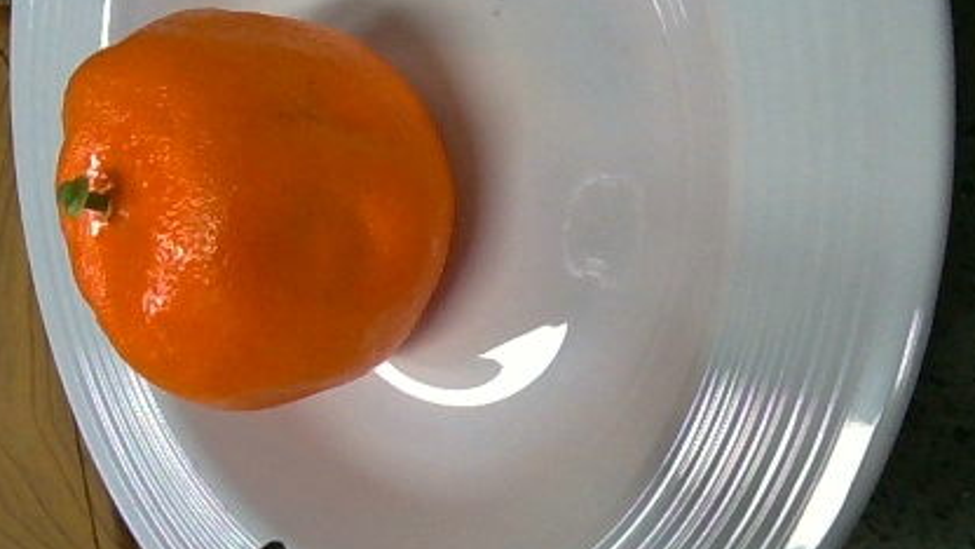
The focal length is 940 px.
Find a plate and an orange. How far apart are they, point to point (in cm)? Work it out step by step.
Plate: at (659, 5), depth ≈ 15.0 cm
Orange: at (258, 188), depth ≈ 14.7 cm
Gap across the image ≈ 7.0 cm
Depth gap = 15.0 − 14.7 = 0.3 cm
Distance = √(gap across the image² + depth gap²) = √(7.0² + 0.3²) = 7.0 cm
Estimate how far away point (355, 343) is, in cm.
16.8
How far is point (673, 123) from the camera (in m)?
0.154
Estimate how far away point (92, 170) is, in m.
0.159
